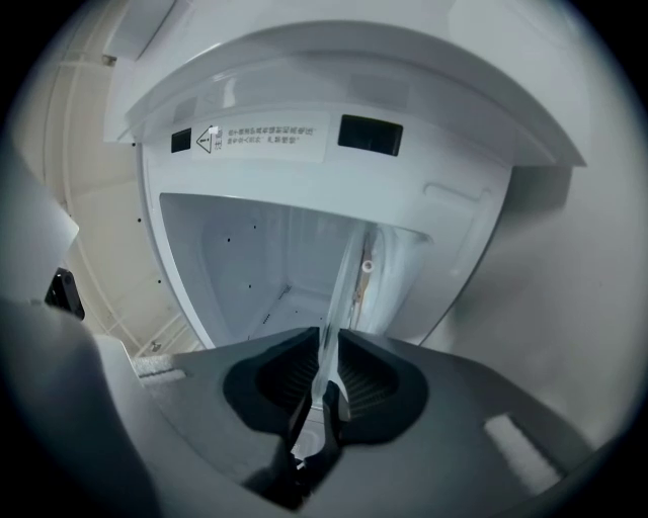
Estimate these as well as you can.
| distance camera to pixel <377, 164> | 4.9 centimeters. |
| measured depth of pixel <333, 235> | 33.4 centimeters. |
| distant one of pixel <337, 246>, pixel <422, 278> | Pixel <337, 246>. |
| far object pixel <236, 237> vs pixel <469, 293> | Pixel <236, 237>. |
| Distance (pixel <236, 237>, pixel <333, 235>) | 19.7 centimeters. |
